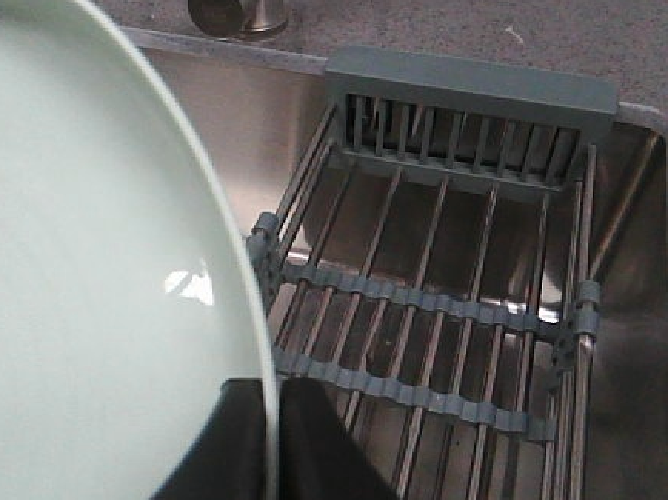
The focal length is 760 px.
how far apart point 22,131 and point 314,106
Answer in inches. 17.0 inches
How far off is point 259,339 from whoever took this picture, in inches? 4.9 inches
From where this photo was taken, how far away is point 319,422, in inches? 4.0 inches
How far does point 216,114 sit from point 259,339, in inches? 19.6 inches
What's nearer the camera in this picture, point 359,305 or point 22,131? point 22,131
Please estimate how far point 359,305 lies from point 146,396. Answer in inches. 13.9 inches
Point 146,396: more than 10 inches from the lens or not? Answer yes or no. no
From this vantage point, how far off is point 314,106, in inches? 22.4 inches
